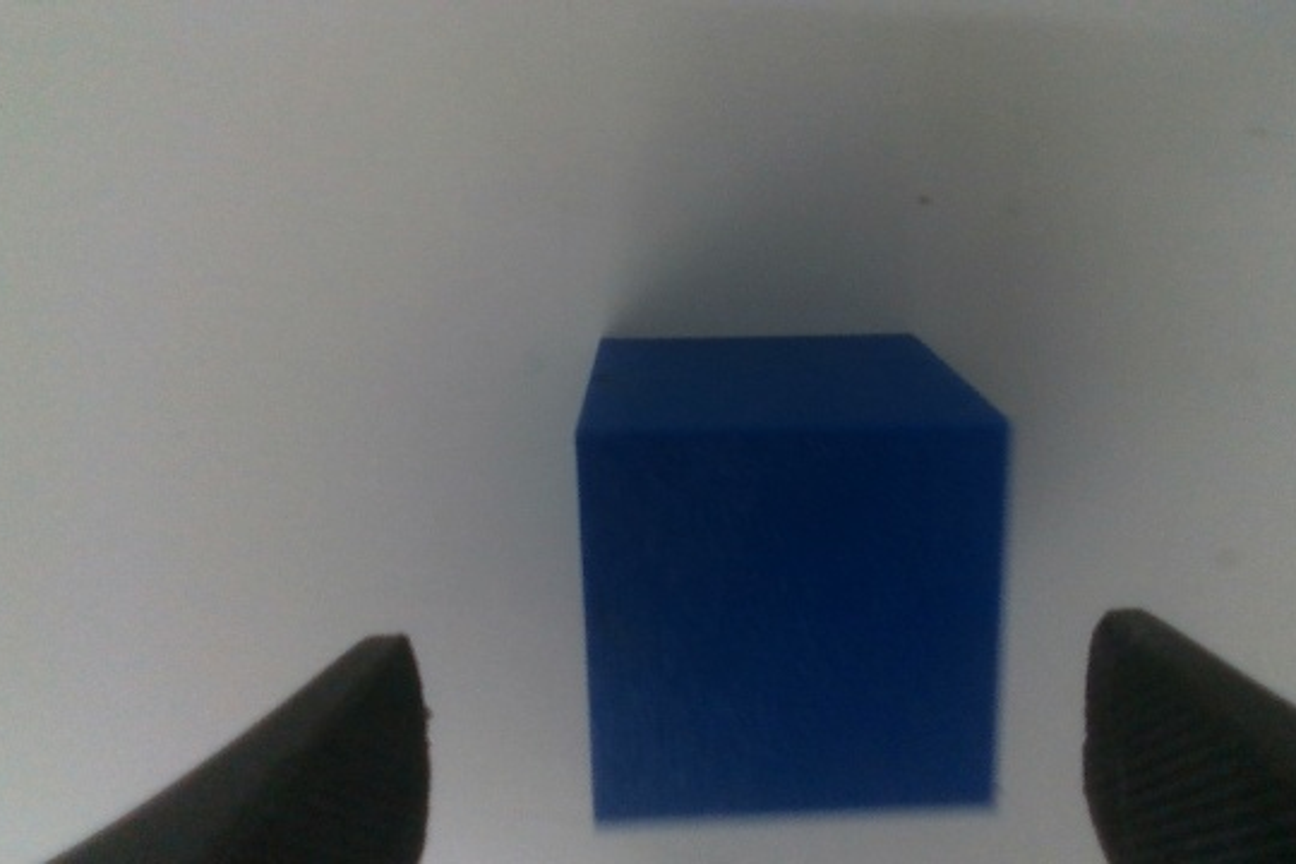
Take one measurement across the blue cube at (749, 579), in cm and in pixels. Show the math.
True size ~ 4.5 cm
Endpoints: (583, 582), (1001, 576)
Apparent size = sqrt((1001 - 583)**2 + (582 - 576)**2) = 418 px
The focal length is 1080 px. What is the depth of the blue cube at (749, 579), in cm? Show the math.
Distance from the camera = focal length * true size / apparent size = 1080 * 4.5 / 418 = 11.6 cm
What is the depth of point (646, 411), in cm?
12.1
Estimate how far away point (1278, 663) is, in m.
0.180
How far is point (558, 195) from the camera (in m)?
0.156
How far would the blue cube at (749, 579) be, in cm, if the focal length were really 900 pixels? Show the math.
Distance from the camera = focal length * true size / apparent size = 900 * 4.5 / 418 = 9.7 cm
